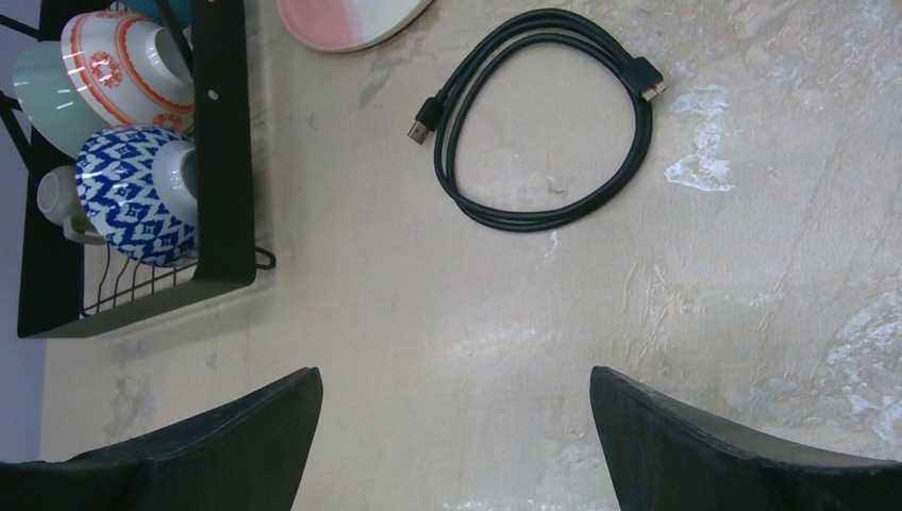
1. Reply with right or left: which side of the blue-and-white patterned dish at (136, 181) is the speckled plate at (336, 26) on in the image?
right
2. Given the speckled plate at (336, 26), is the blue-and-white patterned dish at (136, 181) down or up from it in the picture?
down
